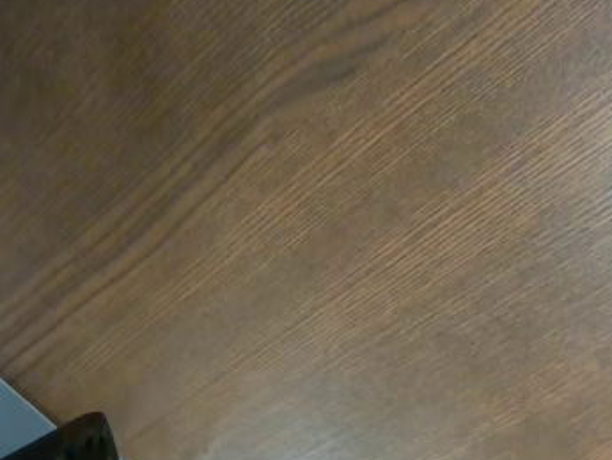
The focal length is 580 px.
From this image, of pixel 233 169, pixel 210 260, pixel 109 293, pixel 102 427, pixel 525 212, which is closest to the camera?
pixel 102 427

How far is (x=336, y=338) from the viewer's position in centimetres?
28.8

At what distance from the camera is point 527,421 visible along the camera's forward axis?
0.279 meters

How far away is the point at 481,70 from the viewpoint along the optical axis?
226mm

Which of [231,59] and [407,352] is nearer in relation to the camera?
[231,59]

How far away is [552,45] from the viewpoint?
0.709 feet

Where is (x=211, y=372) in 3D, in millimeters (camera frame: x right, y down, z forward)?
(-48, 75, 314)

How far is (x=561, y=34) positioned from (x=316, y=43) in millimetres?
98

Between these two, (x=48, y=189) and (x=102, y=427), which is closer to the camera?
(x=102, y=427)

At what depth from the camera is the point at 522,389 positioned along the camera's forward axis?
0.895 ft

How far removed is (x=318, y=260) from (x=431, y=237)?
5.5cm

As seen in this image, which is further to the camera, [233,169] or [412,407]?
[412,407]

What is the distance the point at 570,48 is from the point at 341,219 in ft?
0.396

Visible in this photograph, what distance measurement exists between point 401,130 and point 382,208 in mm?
37

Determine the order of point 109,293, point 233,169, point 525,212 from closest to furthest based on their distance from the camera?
point 525,212
point 233,169
point 109,293

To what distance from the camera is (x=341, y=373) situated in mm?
295

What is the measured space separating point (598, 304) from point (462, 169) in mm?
90

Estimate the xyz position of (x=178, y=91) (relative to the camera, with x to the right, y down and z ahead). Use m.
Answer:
(-0.054, -0.060, 0.263)

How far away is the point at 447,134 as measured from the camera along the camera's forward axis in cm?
23.9

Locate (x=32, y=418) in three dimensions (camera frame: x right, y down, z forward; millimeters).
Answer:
(-153, 108, 352)

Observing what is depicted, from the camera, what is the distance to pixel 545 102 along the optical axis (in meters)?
0.224

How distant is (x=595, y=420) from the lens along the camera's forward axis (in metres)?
0.269

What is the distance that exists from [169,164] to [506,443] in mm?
217
